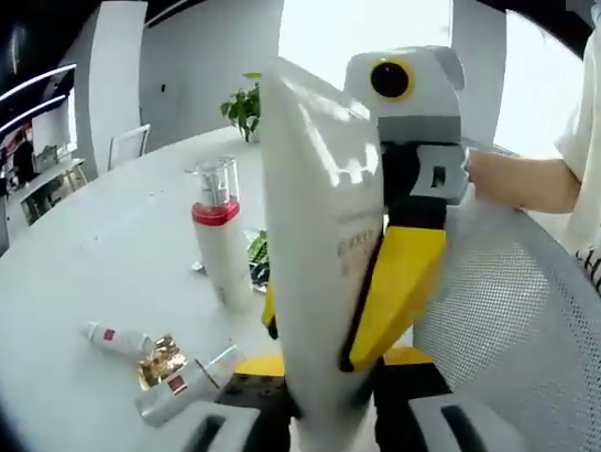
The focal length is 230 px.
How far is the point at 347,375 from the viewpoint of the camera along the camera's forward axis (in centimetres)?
6.2

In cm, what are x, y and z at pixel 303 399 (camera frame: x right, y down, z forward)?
(-0.1, 5.9, 6.4)

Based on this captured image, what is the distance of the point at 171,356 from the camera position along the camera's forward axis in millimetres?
187

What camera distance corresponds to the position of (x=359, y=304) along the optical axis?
0.061 metres

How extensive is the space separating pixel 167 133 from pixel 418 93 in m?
3.586

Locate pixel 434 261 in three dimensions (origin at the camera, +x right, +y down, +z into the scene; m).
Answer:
(0.039, 0.010, 0.059)

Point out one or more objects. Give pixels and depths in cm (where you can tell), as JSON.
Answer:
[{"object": "gold wrapper", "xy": [160, 362], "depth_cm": 17.9}, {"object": "red-collared pump bottle", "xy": [218, 246], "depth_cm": 19.6}, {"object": "white table", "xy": [66, 273]}, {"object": "large white tube", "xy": [317, 229], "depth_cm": 5.0}, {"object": "small bottle", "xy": [184, 378], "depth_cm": 14.8}, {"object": "mesh chair", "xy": [506, 340]}]

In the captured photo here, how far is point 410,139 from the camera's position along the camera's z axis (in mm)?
123

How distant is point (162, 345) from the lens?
0.197 m

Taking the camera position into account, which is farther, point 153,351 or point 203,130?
point 203,130

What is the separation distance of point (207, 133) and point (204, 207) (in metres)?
1.377

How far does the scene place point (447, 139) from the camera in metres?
0.111

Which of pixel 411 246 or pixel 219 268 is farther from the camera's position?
pixel 219 268

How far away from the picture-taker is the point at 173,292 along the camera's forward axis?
26.5 cm

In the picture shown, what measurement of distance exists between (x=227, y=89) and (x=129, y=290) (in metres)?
2.786

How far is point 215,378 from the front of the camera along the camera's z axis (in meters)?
0.158

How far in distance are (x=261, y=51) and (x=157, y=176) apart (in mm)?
2280

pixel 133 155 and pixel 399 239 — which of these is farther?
pixel 133 155
